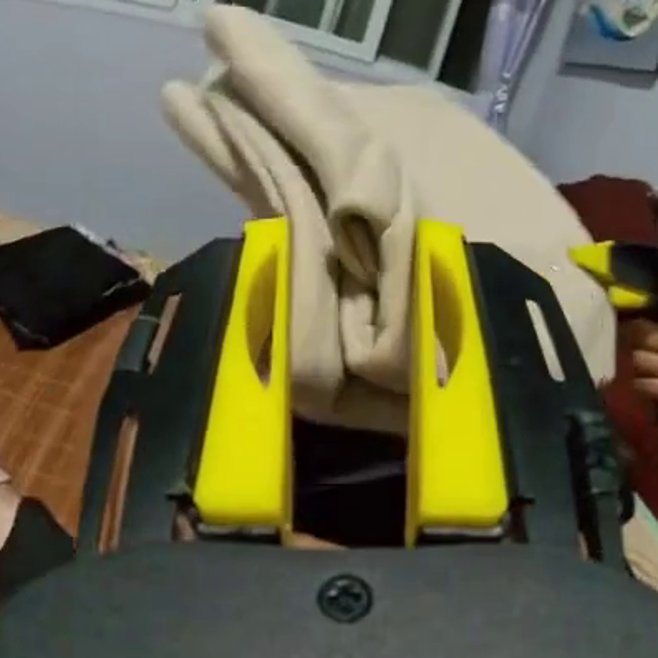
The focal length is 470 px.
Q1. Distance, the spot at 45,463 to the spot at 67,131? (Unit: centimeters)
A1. 189.9 centimeters

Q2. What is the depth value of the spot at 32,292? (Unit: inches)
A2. 39.6 inches

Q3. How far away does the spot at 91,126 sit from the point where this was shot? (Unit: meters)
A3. 1.965 meters

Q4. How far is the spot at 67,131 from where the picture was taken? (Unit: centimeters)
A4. 196.1 centimeters

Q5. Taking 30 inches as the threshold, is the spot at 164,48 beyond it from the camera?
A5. Yes

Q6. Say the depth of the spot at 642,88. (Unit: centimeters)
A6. 135.0 centimeters

